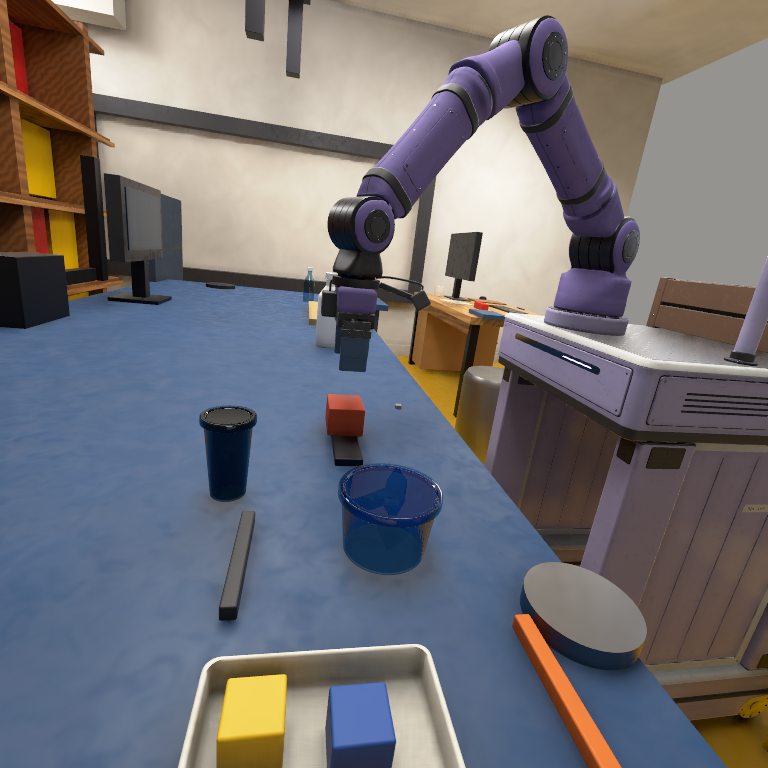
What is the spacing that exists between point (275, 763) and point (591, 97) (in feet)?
18.455

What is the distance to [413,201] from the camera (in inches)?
24.20

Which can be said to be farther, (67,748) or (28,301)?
(28,301)

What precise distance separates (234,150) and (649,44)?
3885 mm

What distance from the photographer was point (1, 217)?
223.7 centimetres

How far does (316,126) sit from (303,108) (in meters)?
0.182

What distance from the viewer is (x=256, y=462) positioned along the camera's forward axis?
0.579m

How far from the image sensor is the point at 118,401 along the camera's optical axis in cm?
72.3

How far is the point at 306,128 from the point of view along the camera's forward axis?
13.140 feet

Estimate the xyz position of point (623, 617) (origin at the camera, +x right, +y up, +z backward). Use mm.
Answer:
(204, -199, -363)

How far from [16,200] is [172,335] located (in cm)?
174.1

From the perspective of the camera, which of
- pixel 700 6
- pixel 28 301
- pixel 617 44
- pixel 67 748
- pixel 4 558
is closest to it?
pixel 67 748

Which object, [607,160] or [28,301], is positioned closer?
[28,301]

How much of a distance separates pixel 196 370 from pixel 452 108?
707 millimetres

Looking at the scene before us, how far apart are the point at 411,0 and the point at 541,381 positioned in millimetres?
4130

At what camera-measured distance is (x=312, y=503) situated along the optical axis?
1.647 ft

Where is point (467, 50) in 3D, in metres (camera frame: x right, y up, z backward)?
(0.793, 3.167, -4.035)

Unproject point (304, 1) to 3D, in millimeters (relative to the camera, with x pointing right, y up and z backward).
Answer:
(-588, 2827, -3140)

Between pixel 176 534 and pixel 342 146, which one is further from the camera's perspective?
pixel 342 146

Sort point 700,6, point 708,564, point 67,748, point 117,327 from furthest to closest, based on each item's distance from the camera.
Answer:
point 700,6
point 117,327
point 708,564
point 67,748

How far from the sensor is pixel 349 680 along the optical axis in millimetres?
295

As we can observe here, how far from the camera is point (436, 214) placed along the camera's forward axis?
444.6cm

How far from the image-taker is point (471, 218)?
451.9 centimetres
